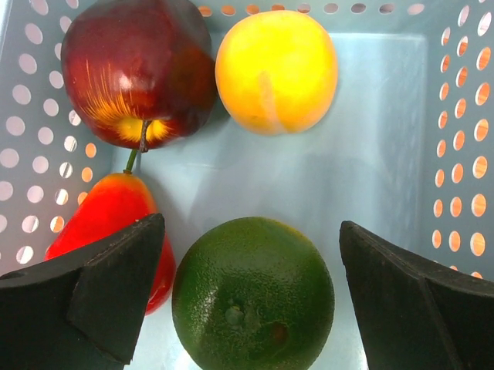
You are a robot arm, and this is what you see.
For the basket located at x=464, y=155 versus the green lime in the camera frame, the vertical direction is up.
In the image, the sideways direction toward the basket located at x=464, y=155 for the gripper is right.
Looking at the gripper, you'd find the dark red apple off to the left in this shot.
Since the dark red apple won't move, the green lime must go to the left in the image to meet it.
